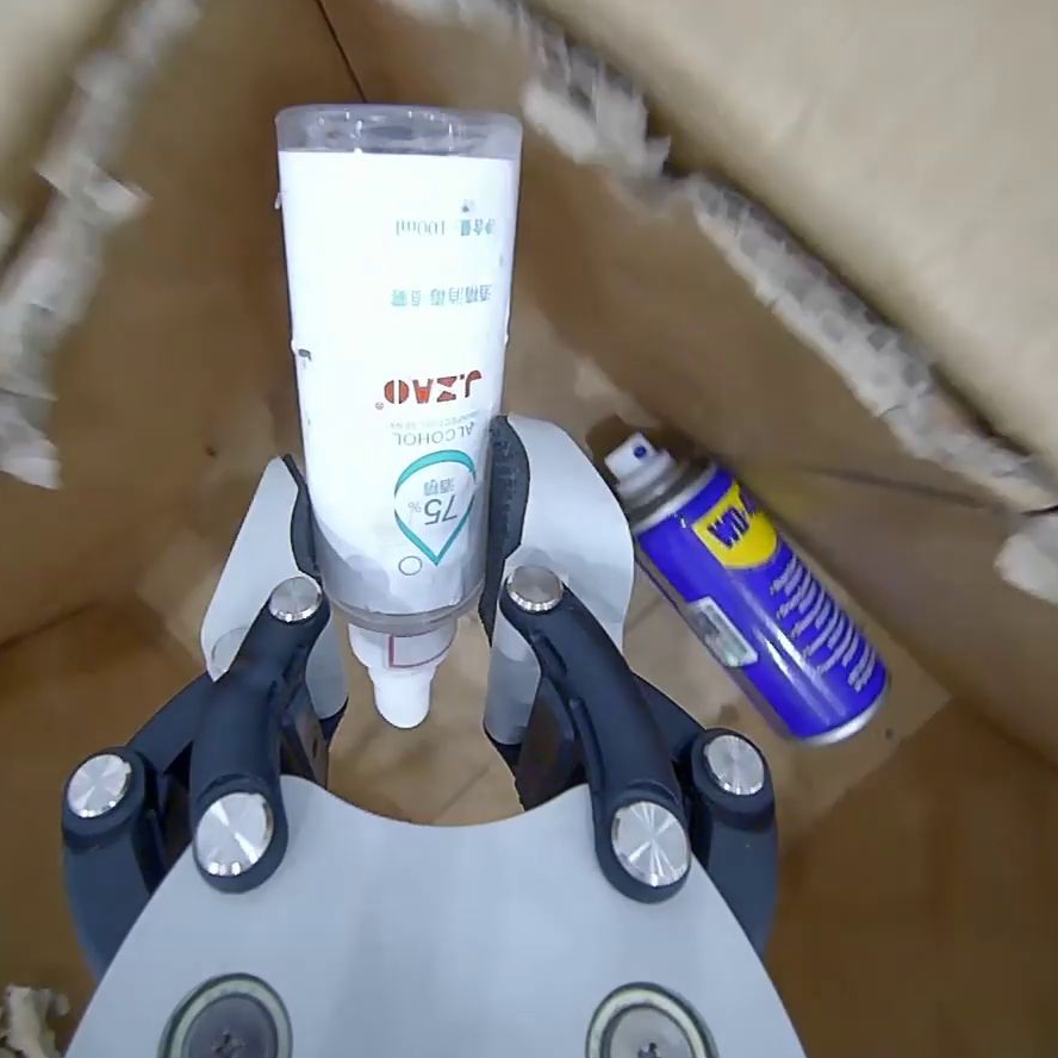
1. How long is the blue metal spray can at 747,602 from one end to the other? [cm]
It's 12.3 cm long.
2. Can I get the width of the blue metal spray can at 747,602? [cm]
4.4 cm or so.
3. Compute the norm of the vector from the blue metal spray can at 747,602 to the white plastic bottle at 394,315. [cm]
About 15.3 cm.
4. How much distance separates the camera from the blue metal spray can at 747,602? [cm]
The depth is 18.0 cm.
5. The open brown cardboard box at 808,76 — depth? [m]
Depth: 0.063 m.
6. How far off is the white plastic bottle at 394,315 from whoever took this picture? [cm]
It's 9.0 cm away.
